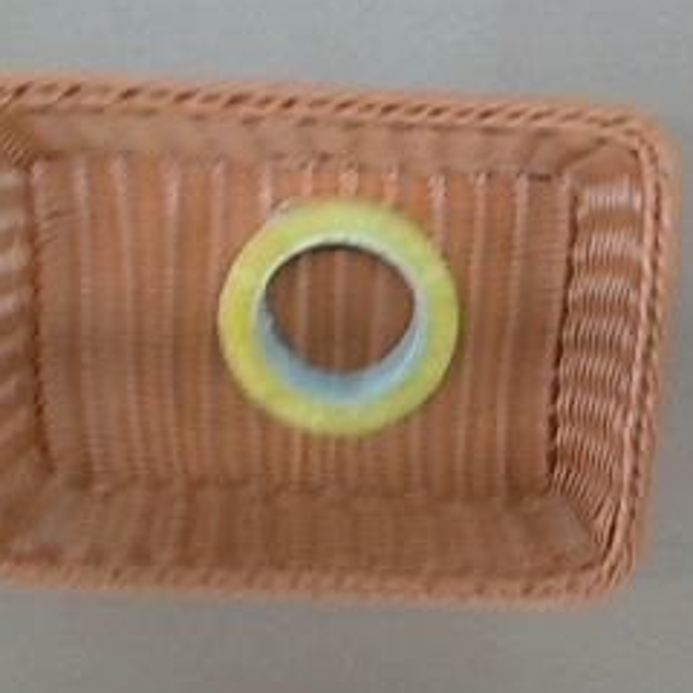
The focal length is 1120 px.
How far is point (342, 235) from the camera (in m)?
0.53
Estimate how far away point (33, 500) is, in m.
0.58
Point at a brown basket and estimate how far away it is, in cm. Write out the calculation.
Position in the image: (105, 457)
Endpoints: (282, 590), (301, 88)
Apparent span = √((301 - 282)² + (590 - 88)²) = 502 px
Actual span ≈ 24.0 cm
Distance from the camera = focal length · actual span / apparent span = 1120 · 24.0 / 502 = 53.5 cm
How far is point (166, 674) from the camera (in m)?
0.63
